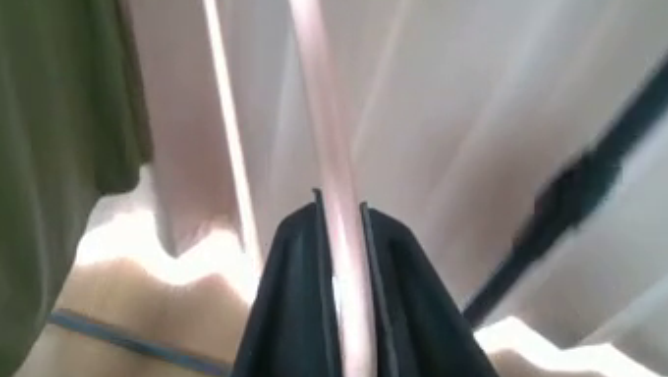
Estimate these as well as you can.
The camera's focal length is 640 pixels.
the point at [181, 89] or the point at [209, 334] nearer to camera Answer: It looks like the point at [181, 89] is nearer.
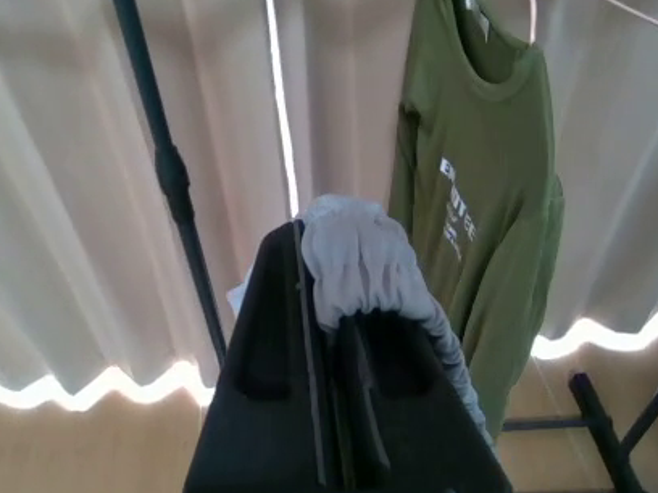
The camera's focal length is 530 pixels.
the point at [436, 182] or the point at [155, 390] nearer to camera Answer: It looks like the point at [436, 182] is nearer.
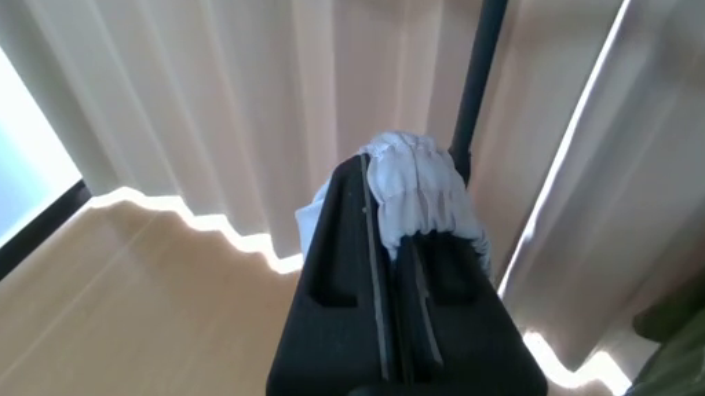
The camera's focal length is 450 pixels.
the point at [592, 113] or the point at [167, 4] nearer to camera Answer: It looks like the point at [592, 113] is nearer.
